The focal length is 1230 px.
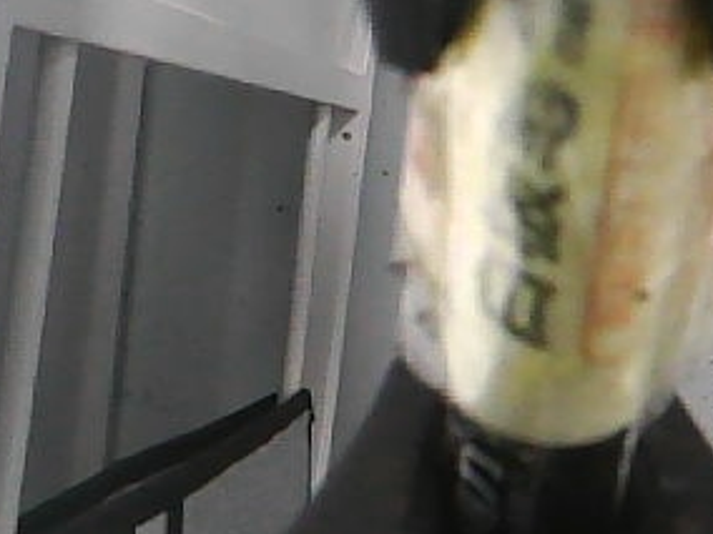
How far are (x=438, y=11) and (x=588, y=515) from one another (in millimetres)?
42

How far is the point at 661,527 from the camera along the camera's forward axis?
3.36 inches

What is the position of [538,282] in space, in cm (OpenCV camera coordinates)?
(1.2, 0.1, 8.4)

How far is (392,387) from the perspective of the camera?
109mm

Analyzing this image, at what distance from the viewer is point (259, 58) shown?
0.495 meters

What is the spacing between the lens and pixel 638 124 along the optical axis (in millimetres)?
76

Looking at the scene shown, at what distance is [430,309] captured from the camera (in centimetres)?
9.6

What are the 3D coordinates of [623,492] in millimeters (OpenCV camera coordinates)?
(20, 17, 93)

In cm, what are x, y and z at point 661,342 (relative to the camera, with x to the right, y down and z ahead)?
(2.2, 0.6, 8.9)

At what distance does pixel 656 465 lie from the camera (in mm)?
93

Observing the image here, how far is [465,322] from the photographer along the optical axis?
0.090m

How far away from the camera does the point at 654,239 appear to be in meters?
0.082

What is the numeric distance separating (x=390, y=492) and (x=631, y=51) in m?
0.036

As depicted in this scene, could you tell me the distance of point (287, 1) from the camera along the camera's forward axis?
1.784 ft
